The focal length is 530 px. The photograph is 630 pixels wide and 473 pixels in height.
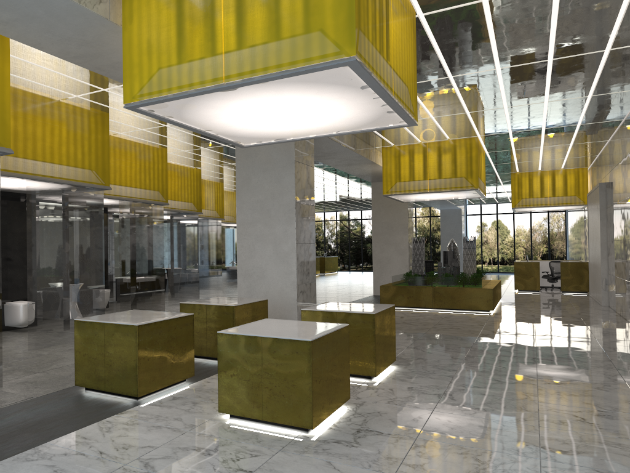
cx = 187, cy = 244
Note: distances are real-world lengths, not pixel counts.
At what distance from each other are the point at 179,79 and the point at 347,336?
4163 mm

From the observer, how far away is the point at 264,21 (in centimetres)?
587

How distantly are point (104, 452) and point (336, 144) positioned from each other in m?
12.6

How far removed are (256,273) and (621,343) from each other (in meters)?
8.39

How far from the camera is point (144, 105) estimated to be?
6.87 metres

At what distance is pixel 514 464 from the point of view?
5360mm

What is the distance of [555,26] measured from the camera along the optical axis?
29.3ft

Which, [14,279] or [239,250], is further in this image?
[14,279]

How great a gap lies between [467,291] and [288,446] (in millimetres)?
14703

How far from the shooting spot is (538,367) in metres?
9.63

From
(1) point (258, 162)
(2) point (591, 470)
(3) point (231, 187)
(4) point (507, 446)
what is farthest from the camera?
(3) point (231, 187)

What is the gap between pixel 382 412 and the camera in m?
7.09

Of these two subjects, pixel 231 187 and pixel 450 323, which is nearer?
pixel 450 323

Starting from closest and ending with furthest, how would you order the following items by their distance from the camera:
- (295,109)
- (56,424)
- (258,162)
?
(56,424)
(295,109)
(258,162)

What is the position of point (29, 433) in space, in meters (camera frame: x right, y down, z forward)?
(-1.94, 2.32, 6.43)

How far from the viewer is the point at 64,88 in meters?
11.8

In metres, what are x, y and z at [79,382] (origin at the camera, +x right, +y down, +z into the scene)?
(-1.71, 2.17, 8.26)

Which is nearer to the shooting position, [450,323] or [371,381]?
[371,381]

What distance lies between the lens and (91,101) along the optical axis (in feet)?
42.4

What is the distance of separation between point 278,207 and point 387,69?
655 centimetres

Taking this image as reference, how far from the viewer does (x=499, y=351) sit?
11.1 metres

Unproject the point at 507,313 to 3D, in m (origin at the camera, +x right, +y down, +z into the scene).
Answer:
(10.76, 2.31, 17.65)

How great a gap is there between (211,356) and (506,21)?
7751 millimetres
